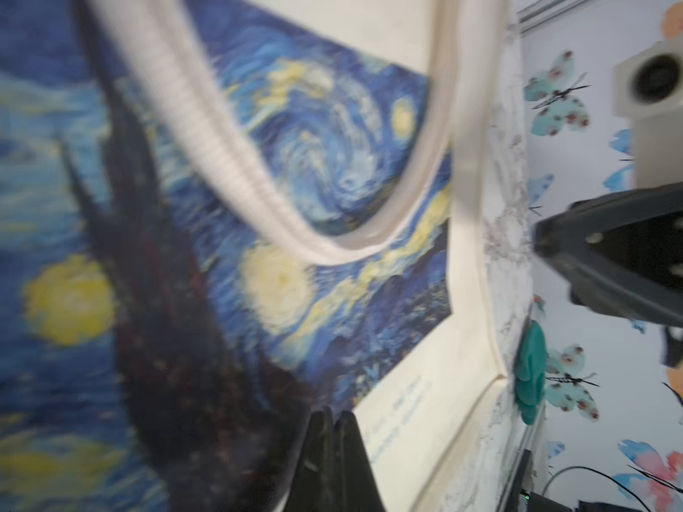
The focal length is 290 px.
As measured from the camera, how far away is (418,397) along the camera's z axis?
161 mm

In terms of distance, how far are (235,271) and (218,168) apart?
0.082 feet

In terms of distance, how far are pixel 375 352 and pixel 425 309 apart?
0.05 meters

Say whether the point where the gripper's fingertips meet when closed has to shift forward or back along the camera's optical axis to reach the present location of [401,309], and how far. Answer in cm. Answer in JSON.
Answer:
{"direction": "forward", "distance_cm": 4.9}

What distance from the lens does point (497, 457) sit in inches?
15.91

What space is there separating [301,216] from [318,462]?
62 mm

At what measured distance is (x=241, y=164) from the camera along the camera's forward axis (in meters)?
0.07

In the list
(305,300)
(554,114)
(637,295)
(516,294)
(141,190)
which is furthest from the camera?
(554,114)

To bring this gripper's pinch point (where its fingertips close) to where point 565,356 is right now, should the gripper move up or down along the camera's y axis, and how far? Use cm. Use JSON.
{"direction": "down", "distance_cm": 15.2}

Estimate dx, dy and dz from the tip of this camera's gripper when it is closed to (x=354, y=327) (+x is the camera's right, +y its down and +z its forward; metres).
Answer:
(0.010, -0.025, 0.022)

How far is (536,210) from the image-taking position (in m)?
0.63

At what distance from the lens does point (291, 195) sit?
86mm

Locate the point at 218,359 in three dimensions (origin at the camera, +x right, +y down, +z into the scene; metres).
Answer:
(-0.032, 0.026, 0.073)

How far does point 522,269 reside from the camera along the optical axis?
1.812 ft

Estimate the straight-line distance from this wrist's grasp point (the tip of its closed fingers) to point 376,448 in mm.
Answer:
59

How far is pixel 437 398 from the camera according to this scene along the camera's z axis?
17.9cm

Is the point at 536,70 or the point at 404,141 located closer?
the point at 404,141

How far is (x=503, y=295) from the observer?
443 mm

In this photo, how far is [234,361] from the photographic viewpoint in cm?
7.7

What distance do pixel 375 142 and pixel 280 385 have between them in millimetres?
91

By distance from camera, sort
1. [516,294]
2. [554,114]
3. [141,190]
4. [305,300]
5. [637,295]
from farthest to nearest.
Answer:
[554,114]
[516,294]
[637,295]
[305,300]
[141,190]

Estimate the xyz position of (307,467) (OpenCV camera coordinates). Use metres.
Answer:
(-0.008, 0.047, 0.066)

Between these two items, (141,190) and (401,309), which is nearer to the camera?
(141,190)

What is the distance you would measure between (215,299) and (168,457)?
3.6cm

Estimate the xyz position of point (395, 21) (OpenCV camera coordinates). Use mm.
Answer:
(21, -90, 121)

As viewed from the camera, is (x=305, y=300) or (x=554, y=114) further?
(x=554, y=114)

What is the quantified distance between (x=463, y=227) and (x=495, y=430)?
335 mm
